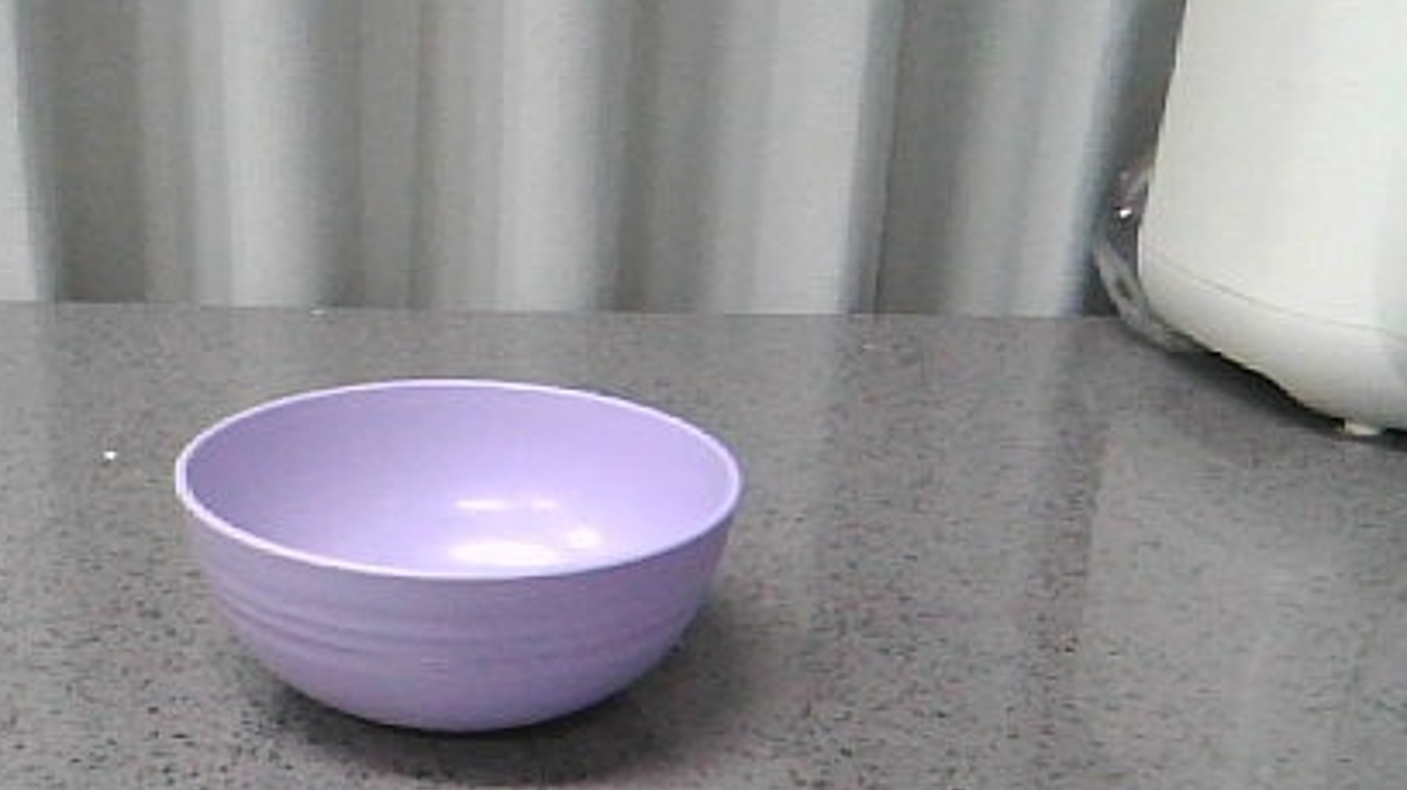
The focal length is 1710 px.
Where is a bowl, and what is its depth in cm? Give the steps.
Position in the image: (532, 598)
Opposite edges: (198, 555), (719, 555)
Size in the image = 719 − 198 = 521 px
Physical size ≈ 11.3 cm
Distance from the camera = focal length × physical size ÷ size in the image = 1710 × 11.3 ÷ 521 = 37.1 cm
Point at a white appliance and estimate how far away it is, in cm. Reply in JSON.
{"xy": [1360, 219], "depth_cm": 56.9}
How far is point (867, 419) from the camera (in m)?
0.622
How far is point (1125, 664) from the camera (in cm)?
44.1
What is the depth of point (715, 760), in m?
0.391
